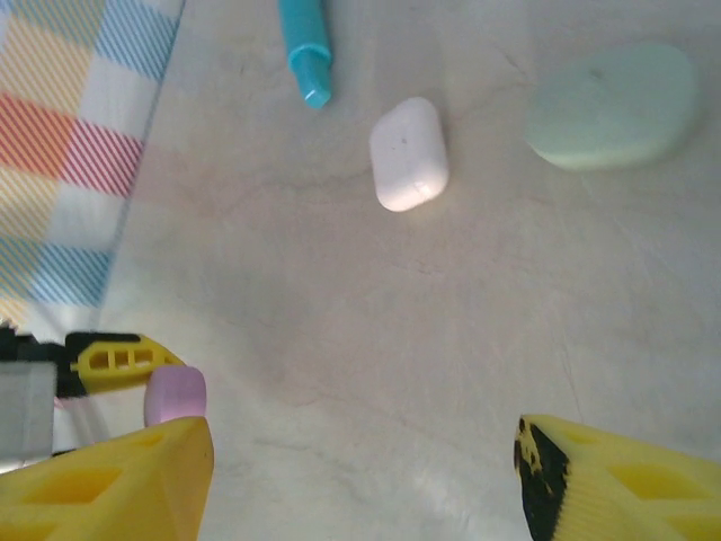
Looking at the picture, is the pale green case at (612, 107) to the right or to the left of the fingertips?
right

Given a maximum fingertip travel of 20 inches, is the white case at (409, 154) out of reach of the gripper? True or false?
false

Would the fingertips move past the pale green case at (612, 107) with the gripper advancing 2.3 inches? True or false?
false

